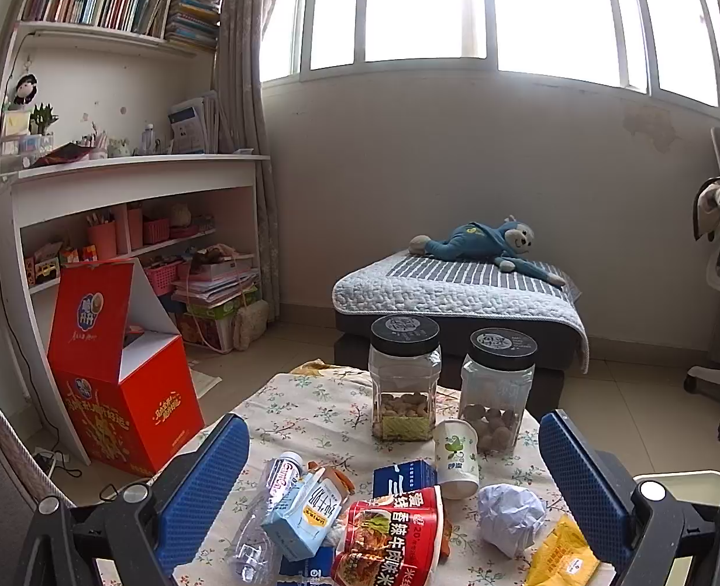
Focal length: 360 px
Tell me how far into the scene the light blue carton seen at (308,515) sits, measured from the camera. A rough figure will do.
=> About 12 inches from the camera.
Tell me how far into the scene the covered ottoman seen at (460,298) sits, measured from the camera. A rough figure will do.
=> About 29 inches from the camera.
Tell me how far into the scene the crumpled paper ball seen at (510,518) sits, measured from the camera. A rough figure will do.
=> About 11 inches from the camera.
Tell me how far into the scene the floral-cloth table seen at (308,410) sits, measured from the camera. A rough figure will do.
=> About 22 inches from the camera.
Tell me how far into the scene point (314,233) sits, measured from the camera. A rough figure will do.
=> About 58 inches from the camera.
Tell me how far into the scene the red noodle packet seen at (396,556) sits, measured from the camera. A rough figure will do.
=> About 10 inches from the camera.
